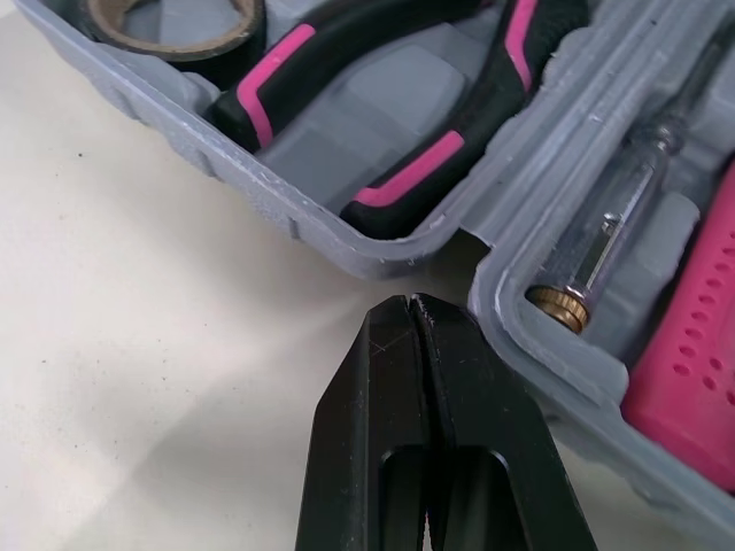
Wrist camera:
**Question:** In this picture, how far from the camera is the point at <39, 408>? Reply in plain English.
**Answer:** Close to 9.1 cm.

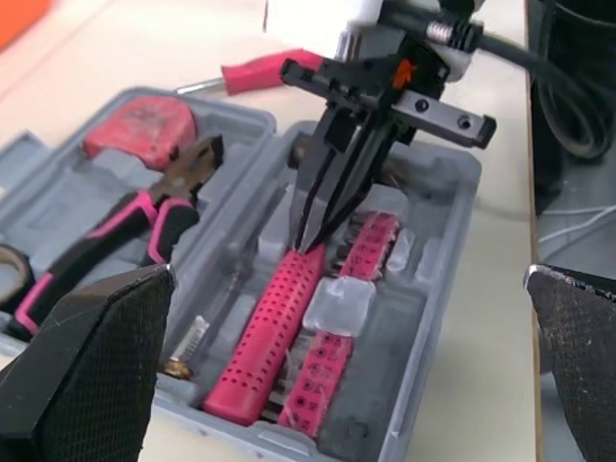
**Question:** In this picture, how far from the camera is the point at <107, 156>? Reply in plain English.
**Answer:** Close to 31.4 cm.

